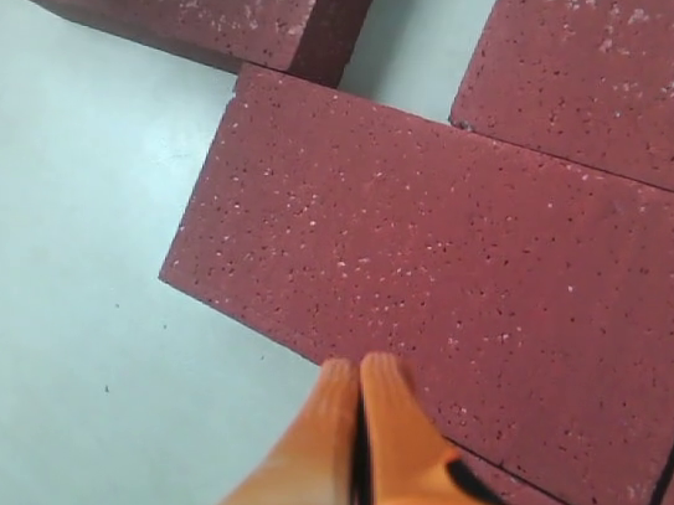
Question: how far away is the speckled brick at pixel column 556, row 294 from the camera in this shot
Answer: roughly 238 millimetres

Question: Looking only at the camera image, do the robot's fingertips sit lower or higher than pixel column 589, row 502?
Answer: higher

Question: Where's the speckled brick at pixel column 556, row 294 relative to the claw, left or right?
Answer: right

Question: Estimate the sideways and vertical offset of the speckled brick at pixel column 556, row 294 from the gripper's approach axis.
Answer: right 76 millimetres and down 31 millimetres

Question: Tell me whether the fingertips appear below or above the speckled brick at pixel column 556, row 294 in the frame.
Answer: below

